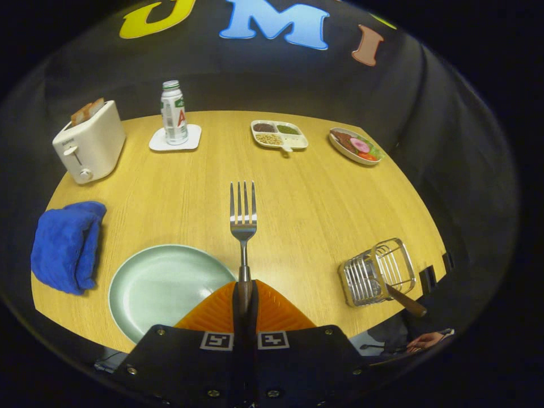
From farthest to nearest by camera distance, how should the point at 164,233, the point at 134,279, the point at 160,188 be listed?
the point at 160,188
the point at 164,233
the point at 134,279

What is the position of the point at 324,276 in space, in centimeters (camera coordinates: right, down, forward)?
(8.5, 12.7, 25.5)

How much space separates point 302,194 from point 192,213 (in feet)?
0.698

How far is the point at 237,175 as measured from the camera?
1.167 ft

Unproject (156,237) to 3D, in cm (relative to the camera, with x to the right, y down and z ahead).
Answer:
(-17.3, 5.9, 23.0)

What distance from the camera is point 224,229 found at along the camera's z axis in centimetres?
27.4

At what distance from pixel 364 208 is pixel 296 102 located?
0.483 meters

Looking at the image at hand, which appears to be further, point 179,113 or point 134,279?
point 179,113

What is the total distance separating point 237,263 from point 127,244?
0.178 m

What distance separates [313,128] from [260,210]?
0.442 metres

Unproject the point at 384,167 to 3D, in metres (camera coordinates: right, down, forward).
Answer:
(0.402, -0.147, 0.542)

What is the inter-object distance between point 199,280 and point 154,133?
456 mm

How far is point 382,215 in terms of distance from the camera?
1.234 ft

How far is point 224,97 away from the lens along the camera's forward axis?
47.7cm

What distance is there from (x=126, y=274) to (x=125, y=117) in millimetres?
592

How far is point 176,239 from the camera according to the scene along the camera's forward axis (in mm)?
239

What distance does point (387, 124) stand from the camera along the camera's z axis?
69.3 centimetres

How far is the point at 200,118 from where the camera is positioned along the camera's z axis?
0.475m

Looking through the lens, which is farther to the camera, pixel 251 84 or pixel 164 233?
pixel 251 84

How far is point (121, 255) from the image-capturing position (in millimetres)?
196

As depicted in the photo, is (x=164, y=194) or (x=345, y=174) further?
(x=345, y=174)

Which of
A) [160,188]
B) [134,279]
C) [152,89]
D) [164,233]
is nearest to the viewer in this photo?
[134,279]

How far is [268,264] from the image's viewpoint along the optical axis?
0.253m
